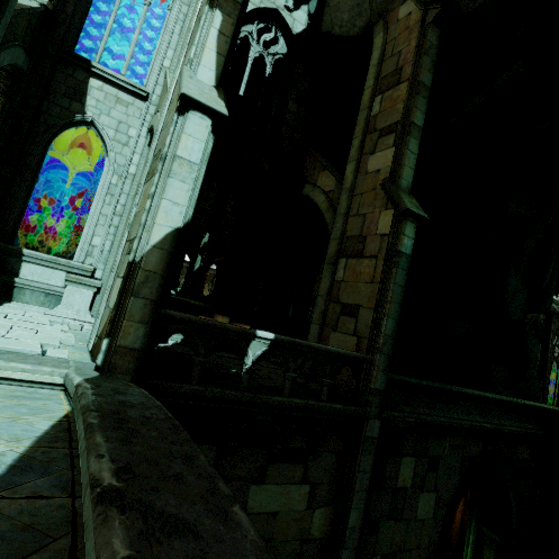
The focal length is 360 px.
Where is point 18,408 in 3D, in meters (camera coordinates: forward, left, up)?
(3.73, 2.71, -1.32)

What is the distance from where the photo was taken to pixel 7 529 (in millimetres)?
1900

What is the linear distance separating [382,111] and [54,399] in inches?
428

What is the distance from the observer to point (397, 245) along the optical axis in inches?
360

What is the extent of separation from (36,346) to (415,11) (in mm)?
13321

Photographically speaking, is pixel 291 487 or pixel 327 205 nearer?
pixel 291 487

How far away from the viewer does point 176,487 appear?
6.92 ft

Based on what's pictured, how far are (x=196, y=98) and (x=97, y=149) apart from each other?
1487 cm

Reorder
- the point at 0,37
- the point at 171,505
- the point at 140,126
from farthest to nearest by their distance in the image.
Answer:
the point at 140,126
the point at 0,37
the point at 171,505

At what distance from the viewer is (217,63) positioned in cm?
689

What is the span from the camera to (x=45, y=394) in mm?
5055

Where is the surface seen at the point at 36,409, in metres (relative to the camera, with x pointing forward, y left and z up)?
(3.82, 2.58, -1.36)

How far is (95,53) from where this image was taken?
36.9 feet

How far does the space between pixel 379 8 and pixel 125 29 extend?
12.0 m

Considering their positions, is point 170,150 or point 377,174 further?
point 377,174

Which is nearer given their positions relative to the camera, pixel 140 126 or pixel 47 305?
pixel 47 305

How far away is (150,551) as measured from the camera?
1.57m

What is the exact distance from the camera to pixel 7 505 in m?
2.07

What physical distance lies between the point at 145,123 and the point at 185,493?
12.0 metres

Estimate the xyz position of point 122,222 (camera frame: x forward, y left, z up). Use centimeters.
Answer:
(1099, 496, 184)

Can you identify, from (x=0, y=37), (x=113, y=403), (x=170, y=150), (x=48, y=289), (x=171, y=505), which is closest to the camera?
(x=171, y=505)

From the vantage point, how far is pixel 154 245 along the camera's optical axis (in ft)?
19.9

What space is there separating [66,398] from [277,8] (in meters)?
15.2
